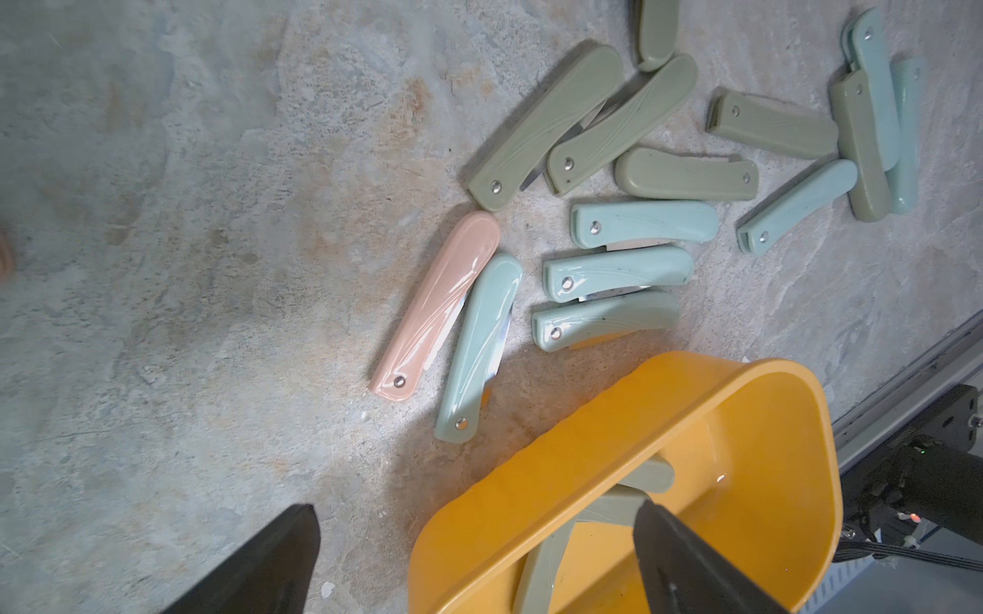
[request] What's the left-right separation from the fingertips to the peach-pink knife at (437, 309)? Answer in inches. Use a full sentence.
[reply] With respect to the gripper tips, the lateral displacement of the peach-pink knife at (437, 309) is 0.8 inches left.
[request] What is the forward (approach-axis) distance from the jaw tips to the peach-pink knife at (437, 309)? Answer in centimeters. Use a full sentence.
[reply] Looking down the gripper's axis, the fingertips are behind the peach-pink knife at (437, 309) by 8.4 centimeters.
